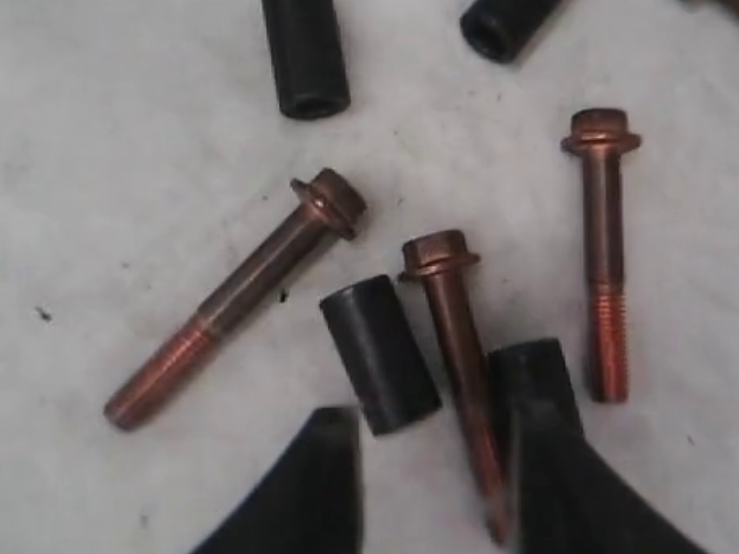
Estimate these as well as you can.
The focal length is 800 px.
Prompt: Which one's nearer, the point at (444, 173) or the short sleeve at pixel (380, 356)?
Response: the short sleeve at pixel (380, 356)

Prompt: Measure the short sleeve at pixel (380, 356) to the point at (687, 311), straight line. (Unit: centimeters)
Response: 9.0 cm

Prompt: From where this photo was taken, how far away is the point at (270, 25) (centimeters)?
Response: 20.0 cm

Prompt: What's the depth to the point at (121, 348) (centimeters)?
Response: 19.3 cm

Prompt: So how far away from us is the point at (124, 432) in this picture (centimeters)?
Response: 19.0 cm

